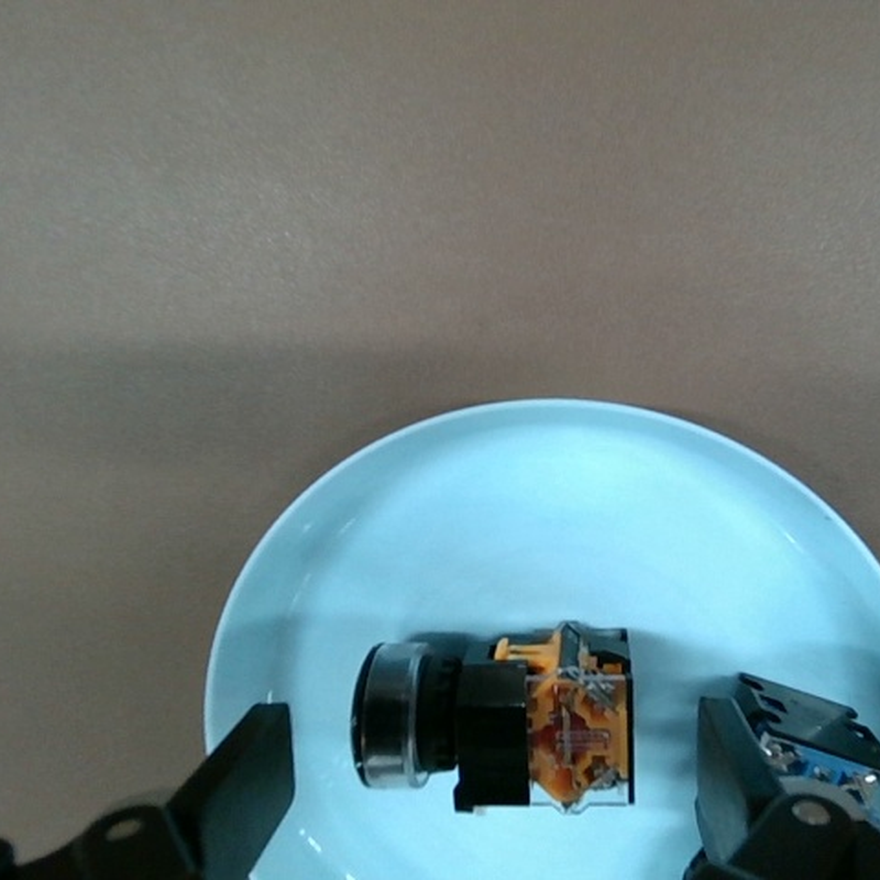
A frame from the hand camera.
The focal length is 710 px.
Comparing the orange switch at (538, 721) and the light blue plate at (556, 497), the object at the smaller distance from the gripper's fingertips is the orange switch.
Measured against the black-and-blue component at (814, 741), the orange switch at (538, 721) falls to the left in the image.
The vertical direction in the picture that takes the light blue plate at (556, 497) to the black-and-blue component at (814, 741) is down.
